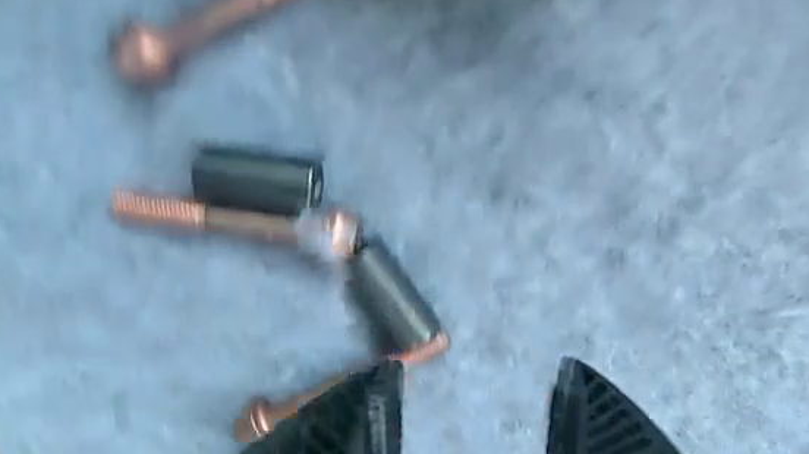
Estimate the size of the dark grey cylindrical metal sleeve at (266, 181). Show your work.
Actual size ≈ 3.6 cm
Opposite edges: (192, 172), (323, 188)
Size in the image = √((323 − 192)² + (188 − 172)²) = 132 px
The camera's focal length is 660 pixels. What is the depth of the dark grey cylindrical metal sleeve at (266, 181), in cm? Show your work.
Depth = focal length × actual size ÷ size in the image = 660 × 3.6 ÷ 132 = 18.0 cm
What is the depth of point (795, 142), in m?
0.196
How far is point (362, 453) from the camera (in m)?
0.106
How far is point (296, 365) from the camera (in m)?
0.216
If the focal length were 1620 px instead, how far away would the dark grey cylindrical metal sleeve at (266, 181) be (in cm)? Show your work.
Depth = focal length × actual size ÷ size in the image = 1620 × 3.6 ÷ 132 = 44.2 cm
